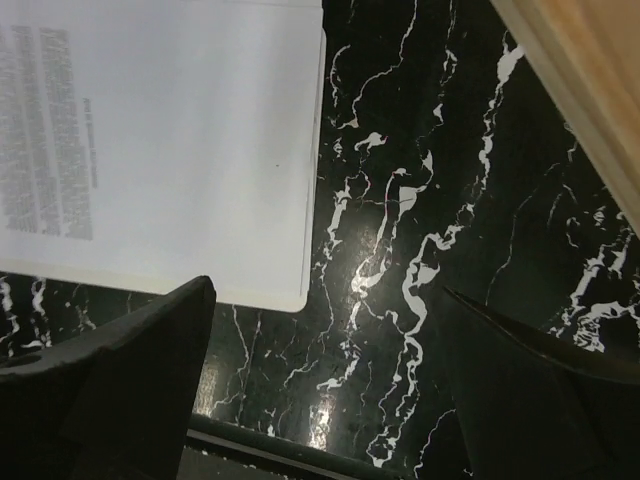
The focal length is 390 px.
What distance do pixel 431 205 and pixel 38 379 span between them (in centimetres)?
26.3

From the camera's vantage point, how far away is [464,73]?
0.846ft

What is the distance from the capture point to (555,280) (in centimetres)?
29.2

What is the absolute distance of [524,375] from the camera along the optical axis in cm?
8.2

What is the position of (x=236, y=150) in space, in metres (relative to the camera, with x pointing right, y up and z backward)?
(-0.066, 0.070, -0.294)

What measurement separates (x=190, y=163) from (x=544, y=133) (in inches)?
10.04

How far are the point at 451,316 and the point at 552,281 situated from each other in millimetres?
214

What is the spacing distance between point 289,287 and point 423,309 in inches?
4.31

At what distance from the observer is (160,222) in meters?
0.320

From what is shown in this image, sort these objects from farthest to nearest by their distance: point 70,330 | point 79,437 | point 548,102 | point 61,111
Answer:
point 70,330
point 61,111
point 548,102
point 79,437

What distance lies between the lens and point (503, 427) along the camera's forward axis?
93mm

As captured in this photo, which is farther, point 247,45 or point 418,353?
point 418,353

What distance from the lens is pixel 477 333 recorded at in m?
0.105

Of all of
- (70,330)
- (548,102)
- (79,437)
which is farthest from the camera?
(70,330)

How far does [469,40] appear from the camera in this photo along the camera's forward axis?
0.827 feet

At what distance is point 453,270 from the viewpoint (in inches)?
11.80

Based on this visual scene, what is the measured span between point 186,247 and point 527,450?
0.291 metres

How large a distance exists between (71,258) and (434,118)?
1.059 feet

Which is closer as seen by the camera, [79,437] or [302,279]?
[79,437]

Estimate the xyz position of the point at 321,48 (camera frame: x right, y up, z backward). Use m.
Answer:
(-0.002, 0.133, -0.265)

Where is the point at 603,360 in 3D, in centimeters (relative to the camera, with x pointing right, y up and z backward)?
(5.5, -2.3, -7.6)

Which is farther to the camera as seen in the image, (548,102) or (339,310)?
(339,310)

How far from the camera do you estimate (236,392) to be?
0.365m
